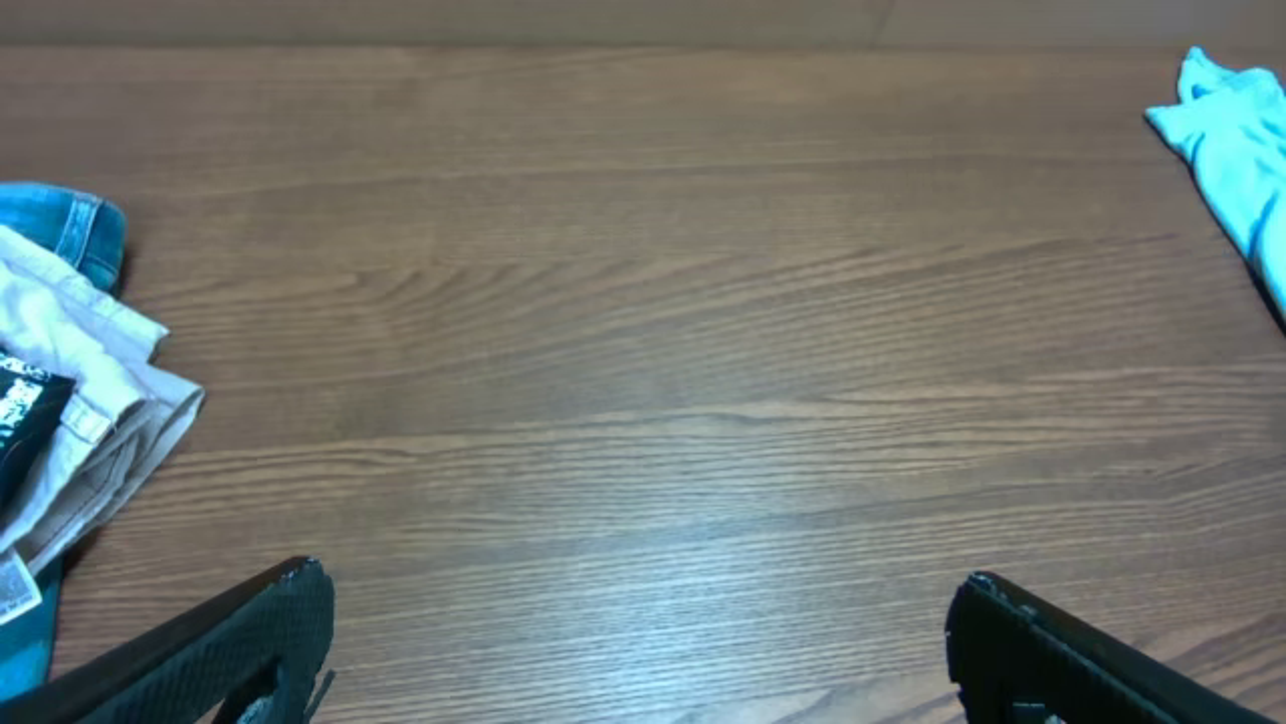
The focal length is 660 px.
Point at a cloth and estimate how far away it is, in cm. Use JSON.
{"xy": [69, 220], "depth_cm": 36.8}
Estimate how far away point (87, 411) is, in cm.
29.1
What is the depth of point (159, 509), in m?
0.335
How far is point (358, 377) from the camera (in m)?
0.388
